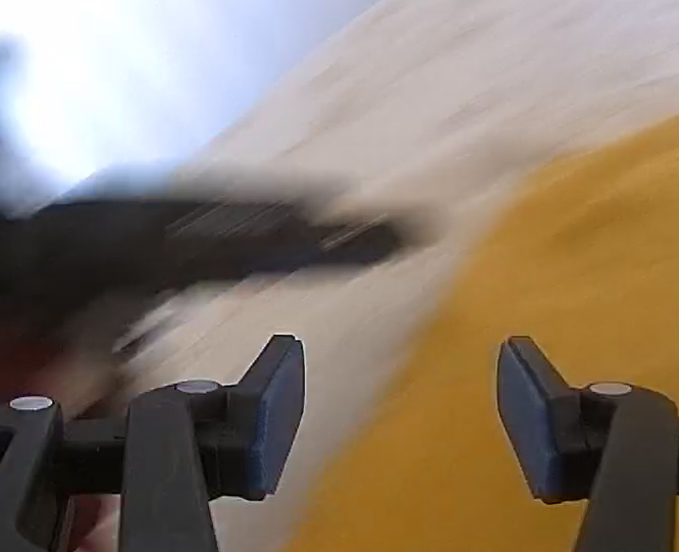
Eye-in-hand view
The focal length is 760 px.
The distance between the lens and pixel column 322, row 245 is 25cm.
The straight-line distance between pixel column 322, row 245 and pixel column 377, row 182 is 24cm.
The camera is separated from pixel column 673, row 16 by 36cm.
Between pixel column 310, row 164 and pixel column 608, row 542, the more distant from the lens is pixel column 310, row 164.
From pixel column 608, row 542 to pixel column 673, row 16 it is 37cm.
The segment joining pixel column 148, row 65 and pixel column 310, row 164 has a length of 90cm.
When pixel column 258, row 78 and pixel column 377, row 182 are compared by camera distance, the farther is pixel column 258, row 78.
